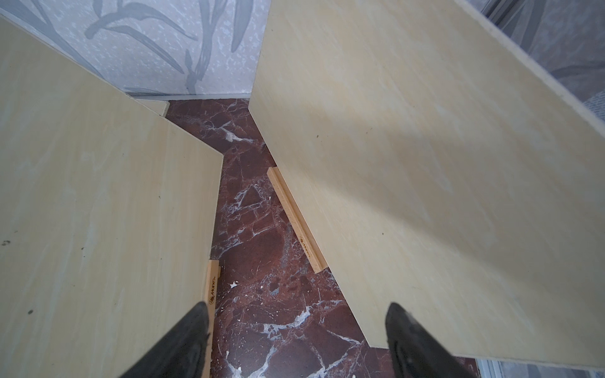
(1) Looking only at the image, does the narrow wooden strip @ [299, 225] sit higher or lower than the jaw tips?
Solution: higher
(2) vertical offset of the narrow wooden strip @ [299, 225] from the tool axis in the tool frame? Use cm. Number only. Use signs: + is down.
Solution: 12.3
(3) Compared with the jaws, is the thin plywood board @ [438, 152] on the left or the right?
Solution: right
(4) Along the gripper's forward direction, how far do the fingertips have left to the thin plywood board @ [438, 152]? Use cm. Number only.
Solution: 11.0
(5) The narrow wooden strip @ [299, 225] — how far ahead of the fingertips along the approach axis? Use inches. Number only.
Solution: 9.3
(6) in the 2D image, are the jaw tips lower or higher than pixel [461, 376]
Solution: higher
